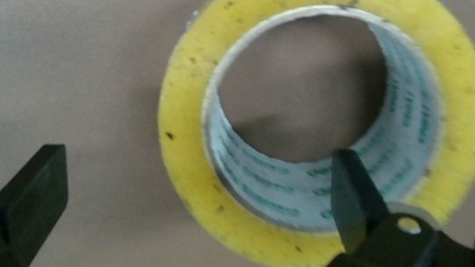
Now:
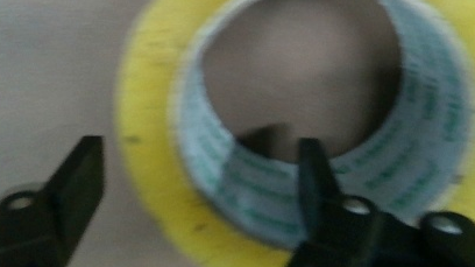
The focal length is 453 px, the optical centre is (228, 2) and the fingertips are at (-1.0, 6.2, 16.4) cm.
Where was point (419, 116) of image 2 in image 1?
[399, 123]
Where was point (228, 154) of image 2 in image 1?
[238, 149]
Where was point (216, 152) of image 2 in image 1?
[231, 149]
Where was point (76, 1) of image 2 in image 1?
[113, 21]
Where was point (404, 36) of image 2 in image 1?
[387, 57]
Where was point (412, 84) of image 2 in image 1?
[394, 97]
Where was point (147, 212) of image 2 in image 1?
[181, 195]
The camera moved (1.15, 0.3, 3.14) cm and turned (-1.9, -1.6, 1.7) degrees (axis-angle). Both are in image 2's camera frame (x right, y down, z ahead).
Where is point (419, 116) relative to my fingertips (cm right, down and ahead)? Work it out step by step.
In image 1: (399, 123)
Lens distortion: small
Without the rotation = (399, 123) rotated by (1.9, 1.6, -1.7) degrees = (415, 103)
Shift in y = 103 − 116 = -13 px
Pixels from centre = 103 − 2 = 101 px
Depth = (focal length × move down − pixels from centre × move ahead) ÷ shift = (453 × 0.3 − 101 × 3.14) ÷ (-13) = (135.9 − 317.14) ÷ (-13) = -181.24 ÷ (-13) = 13.9 cm
Right of the camera = (x − centre x) × depth ÷ focal length = (419 − 228) × 13.9 ÷ 453 = 5.9 cm
Down from the camera = (y − centre y) × depth ÷ focal length = (116 − 2) × 13.9 ÷ 453 = 3.5 cm
From the fingertips = (right, down, depth) − fingertips = (5.9, 3.5, 13.9) − (-1.0, 6.2, 16.4) = (6.9, -2.7, -2.5) cm
Between the fingers? no
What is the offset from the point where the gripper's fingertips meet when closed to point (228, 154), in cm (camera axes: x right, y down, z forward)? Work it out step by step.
In image 1: (238, 149)
Lens distortion: small
Without the rotation = (238, 149) rotated by (1.9, 1.6, -1.7) degrees = (255, 132)
Shift in x = 255 − 228 = 27 px
Pixels from centre = 255 − 228 = 27 px
Depth = (focal length × move right − pixels from centre × move ahead) ÷ shift = (453 × 1.15 − 27 × 3.14) ÷ 27 = (520.95 − 84.78) ÷ 27 = 436.17 ÷ 27 = 16.2 cm
Right of the camera = (x − centre x) × depth ÷ focal length = (228 − 228) × 16.2 ÷ 453 = 0.0 cm
Down from the camera = (y − centre y) × depth ÷ focal length = (154 − 2) × 16.2 ÷ 453 = 5.4 cm
From the fingertips = (right, down, depth) − fingertips = (0.0, 5.4, 16.2) − (-1.0, 6.2, 16.4) = (1.0, -0.8, -0.2) cm
Between the fingers? yes
